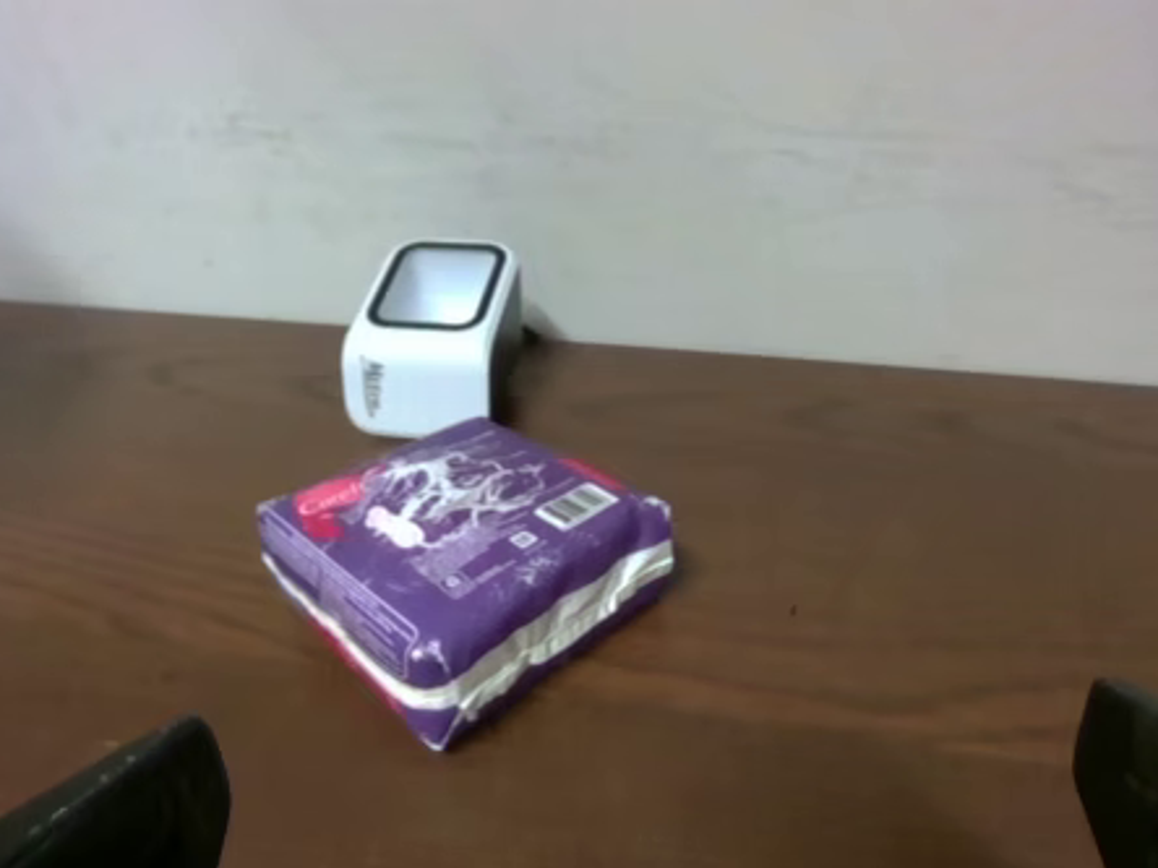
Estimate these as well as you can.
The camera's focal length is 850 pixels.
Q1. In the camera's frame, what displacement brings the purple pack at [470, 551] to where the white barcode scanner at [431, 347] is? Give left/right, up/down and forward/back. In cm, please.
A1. left: 5.1 cm, up: 9.6 cm, forward: 15.9 cm

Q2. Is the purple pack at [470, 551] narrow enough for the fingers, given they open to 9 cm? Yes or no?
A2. no

